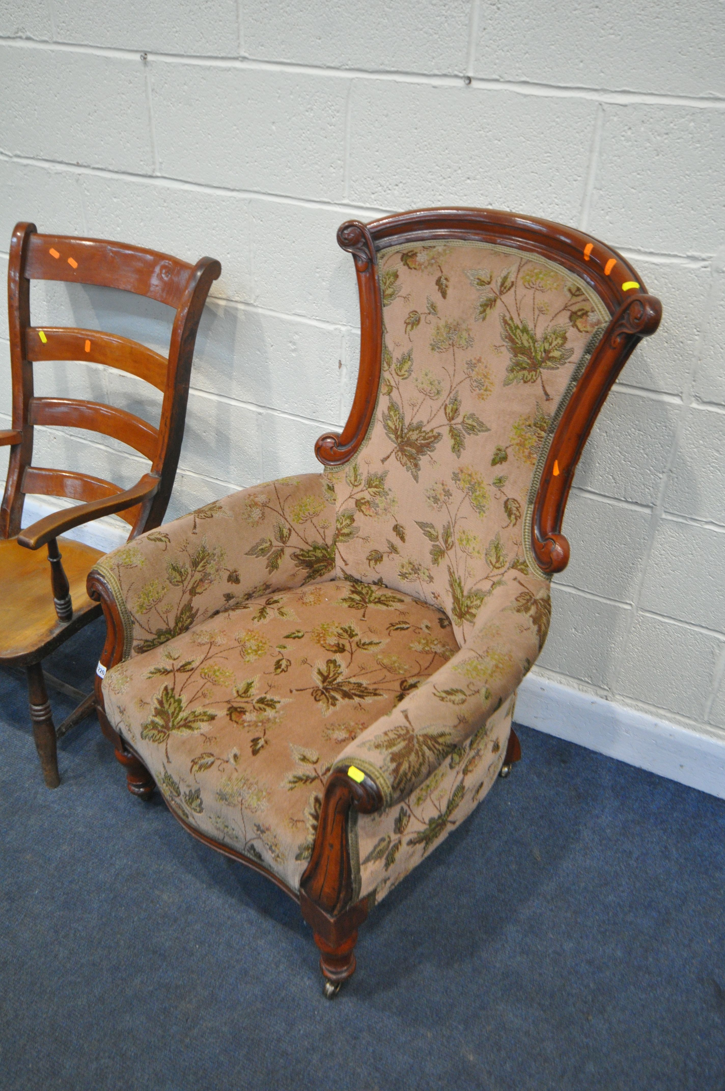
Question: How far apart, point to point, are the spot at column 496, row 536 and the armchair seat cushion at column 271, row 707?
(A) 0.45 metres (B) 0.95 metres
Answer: A

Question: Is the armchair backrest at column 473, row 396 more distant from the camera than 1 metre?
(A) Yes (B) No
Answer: A

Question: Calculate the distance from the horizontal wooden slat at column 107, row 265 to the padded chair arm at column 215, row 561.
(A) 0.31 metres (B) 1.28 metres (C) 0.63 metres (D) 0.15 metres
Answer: C

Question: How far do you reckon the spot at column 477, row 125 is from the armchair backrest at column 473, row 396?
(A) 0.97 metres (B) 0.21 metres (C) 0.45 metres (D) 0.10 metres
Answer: C

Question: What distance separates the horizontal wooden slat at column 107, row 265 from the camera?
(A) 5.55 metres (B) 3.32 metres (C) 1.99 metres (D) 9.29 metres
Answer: C

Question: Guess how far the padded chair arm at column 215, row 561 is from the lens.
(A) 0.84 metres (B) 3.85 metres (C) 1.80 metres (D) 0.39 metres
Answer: C

